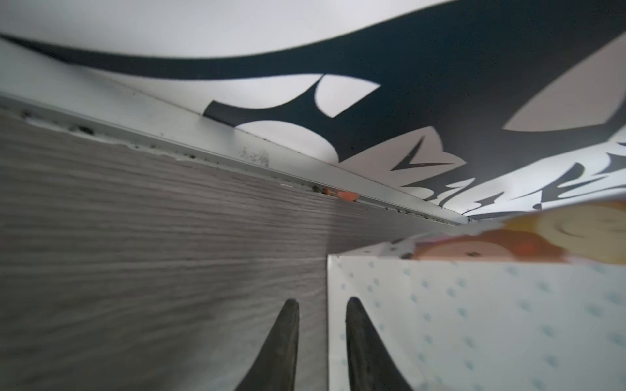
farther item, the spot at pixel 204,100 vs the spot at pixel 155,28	the spot at pixel 204,100
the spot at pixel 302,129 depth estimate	15.7 cm
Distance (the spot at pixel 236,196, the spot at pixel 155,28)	7.4 cm
